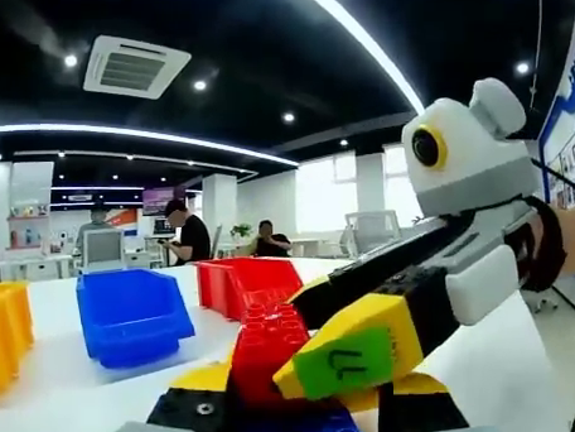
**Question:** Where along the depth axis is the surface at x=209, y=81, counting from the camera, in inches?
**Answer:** 111.1 in.

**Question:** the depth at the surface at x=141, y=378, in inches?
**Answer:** It's 7.0 in away.

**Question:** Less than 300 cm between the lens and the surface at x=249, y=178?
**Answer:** no

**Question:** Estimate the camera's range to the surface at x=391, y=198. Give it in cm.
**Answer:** The surface at x=391, y=198 sits about 463.9 cm away.

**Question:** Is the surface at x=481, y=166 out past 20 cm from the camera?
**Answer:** no

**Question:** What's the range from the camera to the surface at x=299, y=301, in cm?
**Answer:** Depth: 14.4 cm.

